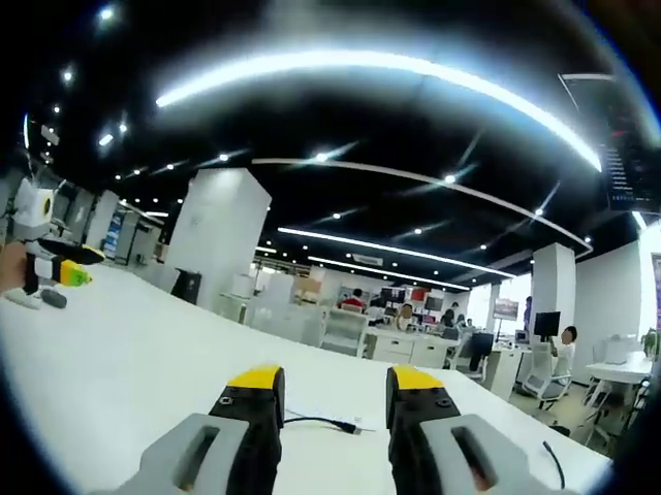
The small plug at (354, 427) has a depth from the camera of 0.3 metres.
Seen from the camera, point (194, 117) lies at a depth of 2.2 metres.
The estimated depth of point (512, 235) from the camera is 3.3 metres.
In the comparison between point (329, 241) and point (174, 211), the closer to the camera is point (174, 211).
